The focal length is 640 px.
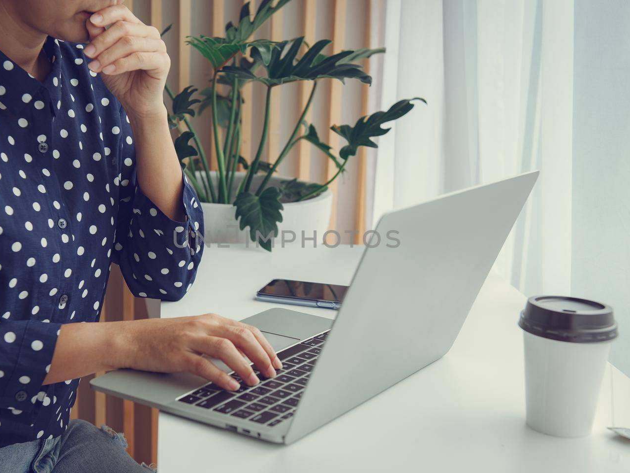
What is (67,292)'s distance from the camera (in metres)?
0.83

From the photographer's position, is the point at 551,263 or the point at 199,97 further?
the point at 199,97

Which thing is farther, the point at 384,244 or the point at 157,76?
the point at 157,76

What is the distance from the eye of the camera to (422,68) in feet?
5.80

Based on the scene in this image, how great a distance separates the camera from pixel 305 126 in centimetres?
190

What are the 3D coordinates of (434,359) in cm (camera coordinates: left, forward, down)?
(-14, 74, 14)

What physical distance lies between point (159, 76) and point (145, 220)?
0.21 meters

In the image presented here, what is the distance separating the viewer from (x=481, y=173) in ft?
4.82

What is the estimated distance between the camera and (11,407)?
66 cm

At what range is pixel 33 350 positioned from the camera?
642 millimetres

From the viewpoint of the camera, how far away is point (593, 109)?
3.17ft

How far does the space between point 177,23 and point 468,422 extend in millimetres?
1500

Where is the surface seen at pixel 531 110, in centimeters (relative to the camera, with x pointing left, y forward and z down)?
(-41, 125, -24)

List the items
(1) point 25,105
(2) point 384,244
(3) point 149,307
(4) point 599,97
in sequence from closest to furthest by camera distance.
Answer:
(2) point 384,244 < (1) point 25,105 < (4) point 599,97 < (3) point 149,307

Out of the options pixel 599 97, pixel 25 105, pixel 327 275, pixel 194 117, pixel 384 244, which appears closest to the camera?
pixel 384 244

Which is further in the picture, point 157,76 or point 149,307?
point 149,307

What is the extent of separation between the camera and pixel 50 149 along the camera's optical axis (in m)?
0.82

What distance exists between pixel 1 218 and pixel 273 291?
41cm

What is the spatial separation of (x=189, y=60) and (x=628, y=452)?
5.03 feet

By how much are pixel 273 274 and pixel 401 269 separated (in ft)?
1.96

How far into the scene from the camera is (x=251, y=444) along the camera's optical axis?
54cm

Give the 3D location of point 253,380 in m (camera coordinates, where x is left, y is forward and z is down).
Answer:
(0.06, 0.62, 0.14)

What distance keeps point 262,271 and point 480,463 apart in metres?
0.65
